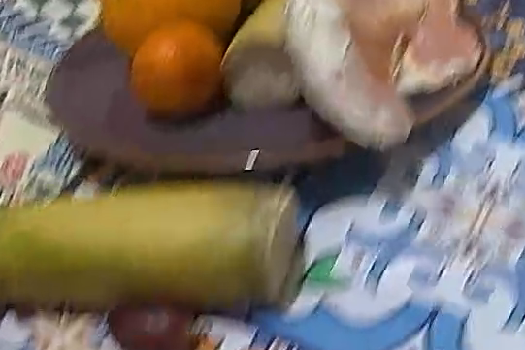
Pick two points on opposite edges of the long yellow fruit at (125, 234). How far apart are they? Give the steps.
Actual size ≈ 3.7 cm
Edges: (125, 187), (125, 304)
Size in pixels = 304 − 187 = 117 px
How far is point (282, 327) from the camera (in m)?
0.176
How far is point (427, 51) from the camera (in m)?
0.218
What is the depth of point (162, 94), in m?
0.222
